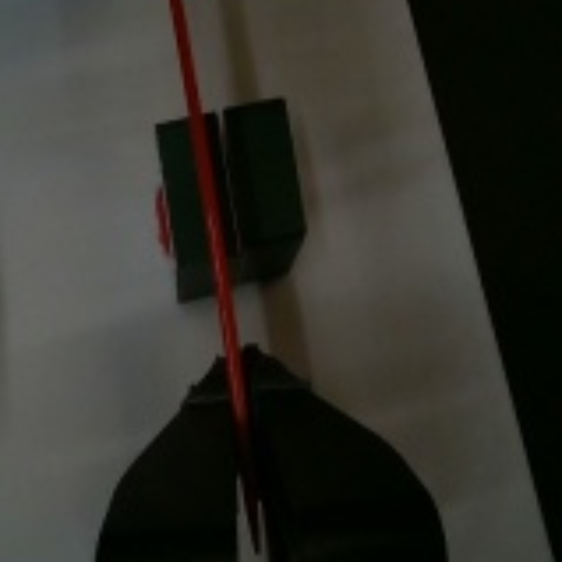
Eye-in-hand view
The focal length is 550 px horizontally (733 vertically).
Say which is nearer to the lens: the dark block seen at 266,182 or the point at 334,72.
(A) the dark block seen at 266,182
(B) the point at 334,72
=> A
